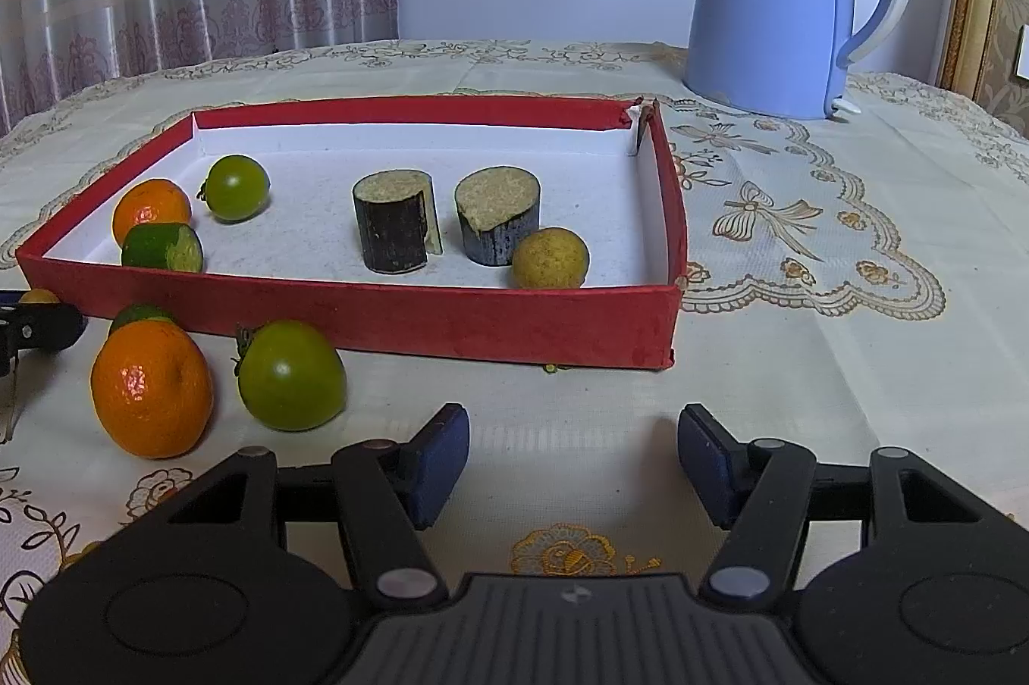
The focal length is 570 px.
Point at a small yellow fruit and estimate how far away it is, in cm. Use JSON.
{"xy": [551, 260], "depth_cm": 20.5}
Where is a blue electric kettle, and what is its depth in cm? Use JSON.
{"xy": [770, 41], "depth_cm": 42.6}
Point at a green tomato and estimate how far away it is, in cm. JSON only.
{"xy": [290, 373], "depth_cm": 15.0}
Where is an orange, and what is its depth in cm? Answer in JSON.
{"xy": [152, 383], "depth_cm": 12.9}
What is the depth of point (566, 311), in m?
0.17
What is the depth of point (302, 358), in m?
0.15
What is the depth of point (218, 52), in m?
0.89
